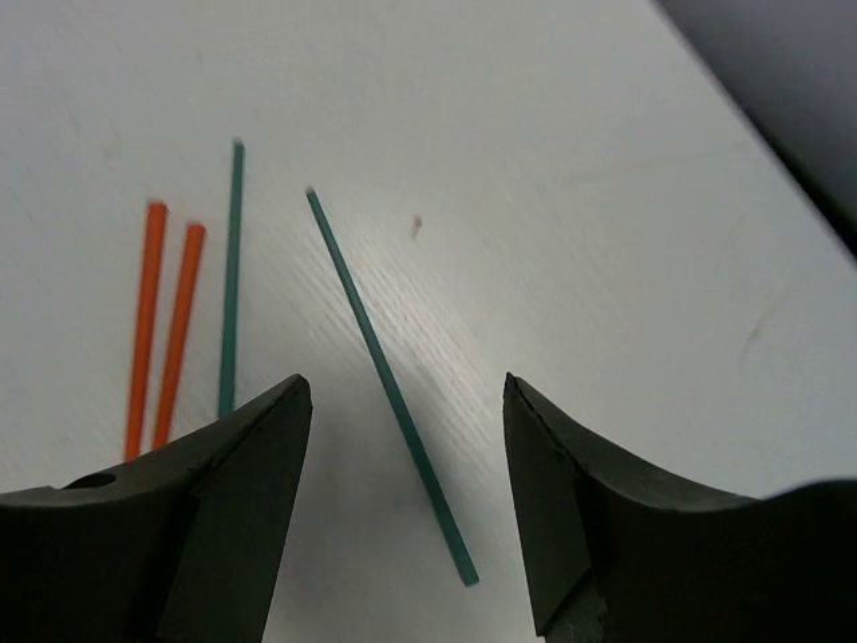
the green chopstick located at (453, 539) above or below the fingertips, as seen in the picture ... below
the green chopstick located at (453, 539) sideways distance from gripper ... 1.7 centimeters to the right
